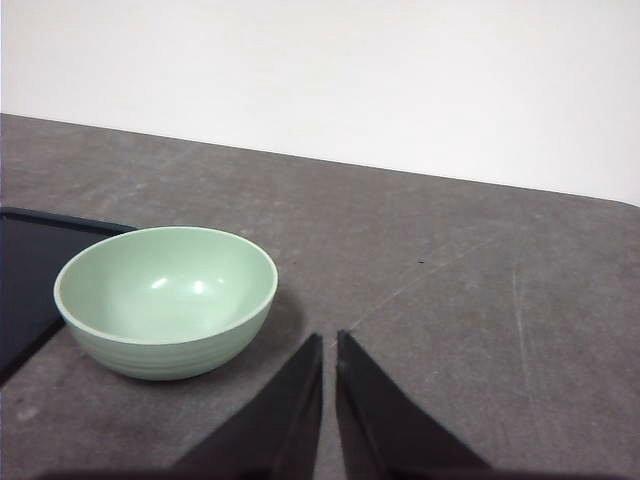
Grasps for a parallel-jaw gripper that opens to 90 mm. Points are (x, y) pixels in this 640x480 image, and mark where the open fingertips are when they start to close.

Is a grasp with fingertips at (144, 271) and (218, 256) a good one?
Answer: No

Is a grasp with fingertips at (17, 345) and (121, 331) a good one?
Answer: Yes

